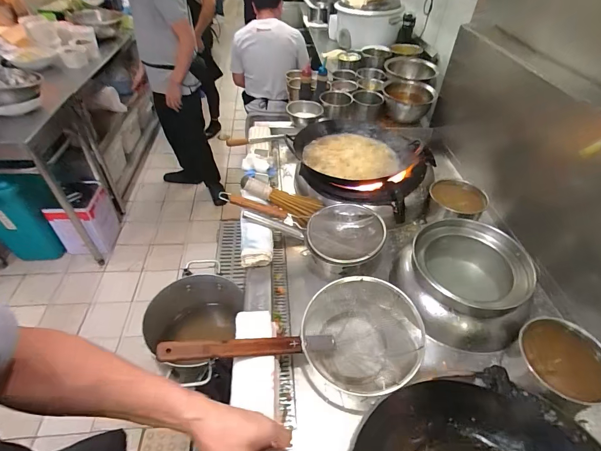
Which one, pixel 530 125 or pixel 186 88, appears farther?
pixel 186 88

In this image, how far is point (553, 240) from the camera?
1104 millimetres

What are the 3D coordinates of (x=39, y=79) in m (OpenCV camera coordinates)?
(-1.090, -0.613, 1.418)

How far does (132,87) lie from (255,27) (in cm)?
101.2

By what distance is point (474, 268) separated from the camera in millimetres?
1005

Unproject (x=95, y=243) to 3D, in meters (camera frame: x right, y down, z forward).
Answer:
(-1.111, 0.099, 1.839)

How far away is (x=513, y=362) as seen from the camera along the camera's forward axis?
0.828m

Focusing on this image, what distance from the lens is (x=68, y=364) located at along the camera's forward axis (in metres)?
0.413

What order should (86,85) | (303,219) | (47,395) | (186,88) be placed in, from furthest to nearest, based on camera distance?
(86,85), (186,88), (303,219), (47,395)

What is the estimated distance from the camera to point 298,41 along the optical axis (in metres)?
1.918

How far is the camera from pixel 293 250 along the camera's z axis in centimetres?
109.7

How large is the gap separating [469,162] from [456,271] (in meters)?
0.692

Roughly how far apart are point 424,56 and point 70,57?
1908 mm

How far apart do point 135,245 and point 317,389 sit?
1572 millimetres

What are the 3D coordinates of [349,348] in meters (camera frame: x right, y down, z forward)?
(0.126, 0.314, 0.852)

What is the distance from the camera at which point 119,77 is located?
2269 mm

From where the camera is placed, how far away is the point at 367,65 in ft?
5.974

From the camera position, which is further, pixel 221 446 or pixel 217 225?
pixel 217 225

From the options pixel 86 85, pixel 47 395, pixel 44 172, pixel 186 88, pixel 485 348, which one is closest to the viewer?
pixel 47 395

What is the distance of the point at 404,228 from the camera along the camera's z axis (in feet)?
3.863

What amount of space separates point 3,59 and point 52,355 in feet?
6.178

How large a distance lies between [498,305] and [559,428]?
0.284 metres
